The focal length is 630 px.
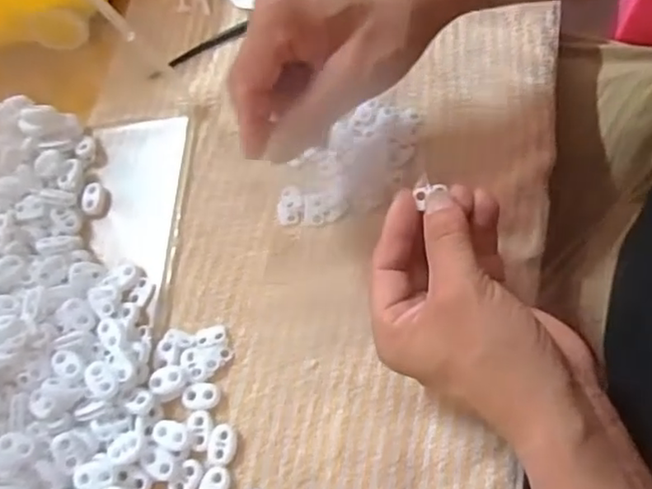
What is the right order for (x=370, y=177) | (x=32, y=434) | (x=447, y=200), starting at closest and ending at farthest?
1. (x=447, y=200)
2. (x=32, y=434)
3. (x=370, y=177)

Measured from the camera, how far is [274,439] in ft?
1.172

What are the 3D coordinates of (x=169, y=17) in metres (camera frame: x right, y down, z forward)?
(-0.116, -0.169, 0.470)

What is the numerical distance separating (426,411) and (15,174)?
30.4 centimetres

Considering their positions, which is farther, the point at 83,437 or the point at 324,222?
the point at 324,222

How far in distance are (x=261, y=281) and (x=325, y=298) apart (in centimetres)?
4.2

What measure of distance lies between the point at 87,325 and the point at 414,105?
0.246 metres

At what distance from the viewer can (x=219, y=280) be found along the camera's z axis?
0.396 metres

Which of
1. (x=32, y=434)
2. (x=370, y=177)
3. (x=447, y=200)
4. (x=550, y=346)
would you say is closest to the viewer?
(x=550, y=346)

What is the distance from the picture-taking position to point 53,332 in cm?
37.3

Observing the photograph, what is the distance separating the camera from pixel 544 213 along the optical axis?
37.7 cm

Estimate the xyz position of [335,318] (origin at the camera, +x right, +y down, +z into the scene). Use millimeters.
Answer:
(6, 44, 375)

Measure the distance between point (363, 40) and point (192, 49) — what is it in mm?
206

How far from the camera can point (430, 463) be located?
0.336 metres

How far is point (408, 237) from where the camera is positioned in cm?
31.9

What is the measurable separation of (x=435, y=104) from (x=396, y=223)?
130mm

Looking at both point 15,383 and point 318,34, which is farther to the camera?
point 15,383

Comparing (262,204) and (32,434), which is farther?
(262,204)

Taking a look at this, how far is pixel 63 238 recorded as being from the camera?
41.2 cm

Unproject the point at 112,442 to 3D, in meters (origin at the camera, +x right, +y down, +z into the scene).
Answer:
(-0.119, 0.110, 0.353)

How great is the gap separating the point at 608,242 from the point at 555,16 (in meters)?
0.158

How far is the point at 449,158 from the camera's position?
1.310ft

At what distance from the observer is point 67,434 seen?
0.347 metres
